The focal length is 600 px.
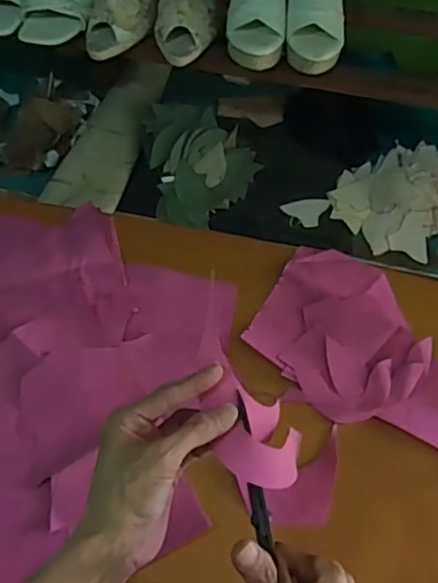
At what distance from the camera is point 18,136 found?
107.3cm

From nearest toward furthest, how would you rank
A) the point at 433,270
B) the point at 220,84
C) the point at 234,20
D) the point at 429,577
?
the point at 429,577 → the point at 234,20 → the point at 433,270 → the point at 220,84

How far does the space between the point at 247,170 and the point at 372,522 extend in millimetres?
615

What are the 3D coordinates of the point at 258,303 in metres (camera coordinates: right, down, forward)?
(0.055, 0.017, 0.838)

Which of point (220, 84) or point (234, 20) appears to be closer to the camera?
point (234, 20)

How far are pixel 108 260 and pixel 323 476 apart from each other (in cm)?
41.0

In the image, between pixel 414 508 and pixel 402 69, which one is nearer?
pixel 414 508

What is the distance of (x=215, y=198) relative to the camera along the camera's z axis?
3.379 ft

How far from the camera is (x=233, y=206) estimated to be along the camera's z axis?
1029mm

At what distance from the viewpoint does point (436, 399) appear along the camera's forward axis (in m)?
0.773

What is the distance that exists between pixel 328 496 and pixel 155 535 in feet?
1.098

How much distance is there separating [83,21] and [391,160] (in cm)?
54.8

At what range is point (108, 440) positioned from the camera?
44.0 centimetres

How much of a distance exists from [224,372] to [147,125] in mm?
659

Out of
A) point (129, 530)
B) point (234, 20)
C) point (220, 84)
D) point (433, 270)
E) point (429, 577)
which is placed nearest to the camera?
point (129, 530)

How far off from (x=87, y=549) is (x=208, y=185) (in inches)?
28.75

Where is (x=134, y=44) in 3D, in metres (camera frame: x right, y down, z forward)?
(-0.123, -0.358, 0.868)

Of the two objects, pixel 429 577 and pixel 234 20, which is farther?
pixel 234 20

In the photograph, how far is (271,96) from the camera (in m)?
1.187

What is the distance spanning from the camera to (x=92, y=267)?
33.69 inches

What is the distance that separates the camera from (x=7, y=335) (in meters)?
0.811

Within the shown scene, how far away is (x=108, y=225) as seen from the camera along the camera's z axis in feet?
2.957

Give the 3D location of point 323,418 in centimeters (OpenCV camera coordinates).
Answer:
(13.1, 15.9, 76.3)
